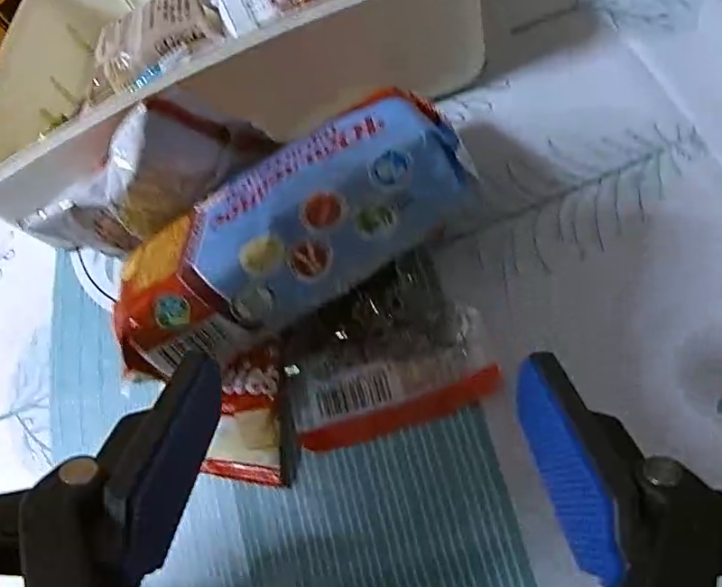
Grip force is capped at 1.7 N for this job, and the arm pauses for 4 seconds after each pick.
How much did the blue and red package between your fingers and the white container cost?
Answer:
I can't tell its price from this photo.
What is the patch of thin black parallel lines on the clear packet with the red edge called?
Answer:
Barcode
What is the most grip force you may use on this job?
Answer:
1.7 N
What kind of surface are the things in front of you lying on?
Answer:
They're lying on a pale surface with a leafy branch pattern and a blue-green striped area.
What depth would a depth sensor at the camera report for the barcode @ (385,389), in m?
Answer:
0.230 m
